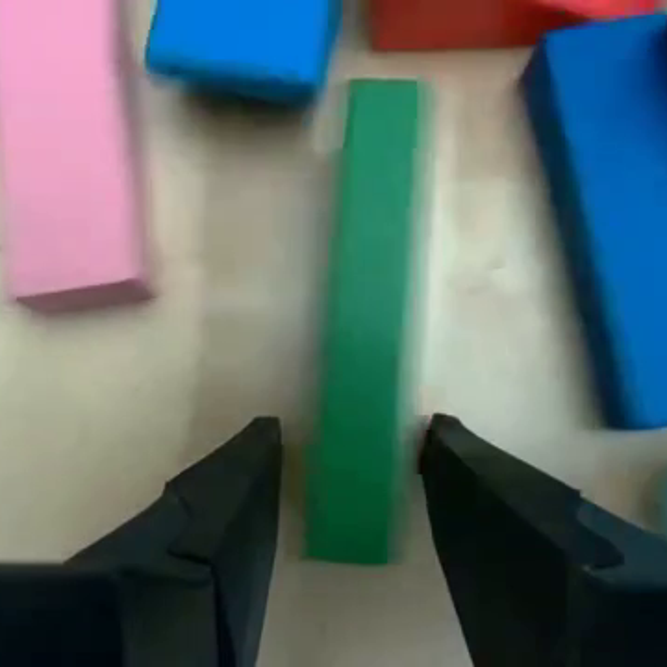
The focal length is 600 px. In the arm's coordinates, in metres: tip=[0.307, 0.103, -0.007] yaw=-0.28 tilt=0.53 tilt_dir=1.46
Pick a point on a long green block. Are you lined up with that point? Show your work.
Long green block: pixel (365, 317)
Where the gripper would land: (358, 438)
Error right in the image ~ 0.002 m
Error up in the image ~ 0.019 m
Image right, in the arm's axes = (cos(yaw), sin(yaw)) = (cos(-0.28), sin(-0.28)) = (0.961, -0.276)
Image up, in the arm's axes = (-sin(yaw), cos(yaw)) = (0.276, 0.961)
Move = error right * image right + error up * image up = 0.002 * (0.961, -0.276) + 0.019 * (0.276, 0.961) = (0.007, 0.018) m
New position = tip + move = (0.307, 0.103) + (0.007, 0.018) = (0.314, 0.121) m
Length of the move = sqrt(0.007**2 + 0.018**2) = 0.019 m
Lined up (within 0.02 m)? 0.019 < 0.02, so yes
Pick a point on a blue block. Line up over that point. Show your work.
Blue block: pixel (641, 234)
Where the gripper would land: (358, 438)
Error right in the image ~ 0.047 m
Error up in the image ~ 0.034 m
Image right, in the arm's axes = (cos(yaw), sin(yaw)) = (cos(-0.28), sin(-0.28)) = (0.961, -0.276)
Image up, in the arm's axes = (-sin(yaw), cos(yaw)) = (0.276, 0.961)
Move = error right * image right + error up * image up = 0.047 * (0.961, -0.276) + 0.034 * (0.276, 0.961) = (0.055, 0.020) m
New position = tip + move = (0.307, 0.103) + (0.055, 0.020) = (0.362, 0.123) m
Length of the move = sqrt(0.055**2 + 0.020**2) = 0.059 m
Lined up already (within 0.02 m)? 0.059 >= 0.02, so no
